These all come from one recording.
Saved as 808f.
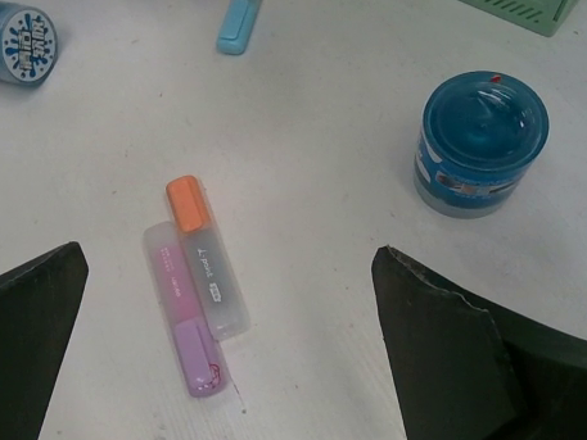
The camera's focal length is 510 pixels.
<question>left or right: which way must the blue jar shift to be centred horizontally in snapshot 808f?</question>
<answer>left</answer>
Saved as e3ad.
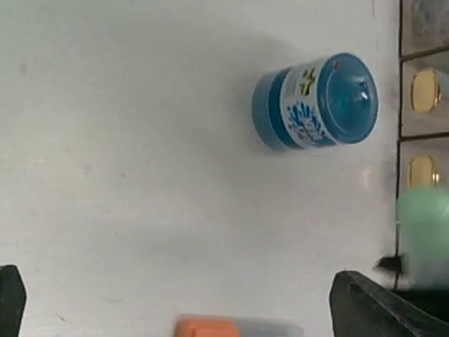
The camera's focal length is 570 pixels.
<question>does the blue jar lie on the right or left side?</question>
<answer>right</answer>
